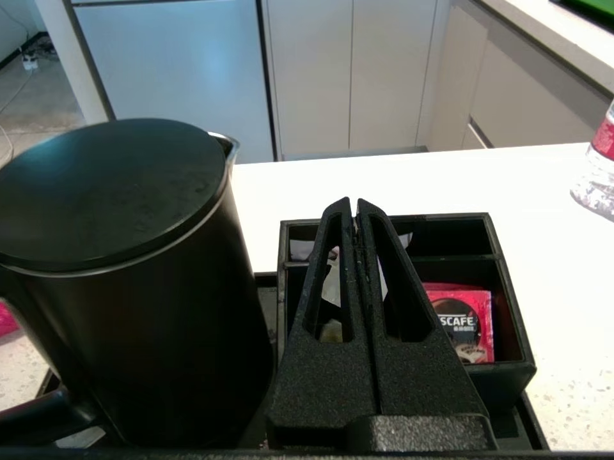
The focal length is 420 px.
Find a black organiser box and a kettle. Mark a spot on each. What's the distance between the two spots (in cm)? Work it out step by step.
Black organiser box: at (455, 250), depth ≈ 33.6 cm
Kettle: at (100, 238), depth ≈ 17.1 cm
Gap in the image plane ≈ 20.0 cm
Depth gap = 33.6 − 17.1 = 16.5 cm
Straight-line distance = √(gap in the image plane² + depth gap²) = √(20.0² + 16.5²) = 25.9 cm
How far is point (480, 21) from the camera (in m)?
1.248
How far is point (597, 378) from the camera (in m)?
0.322
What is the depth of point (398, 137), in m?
1.797
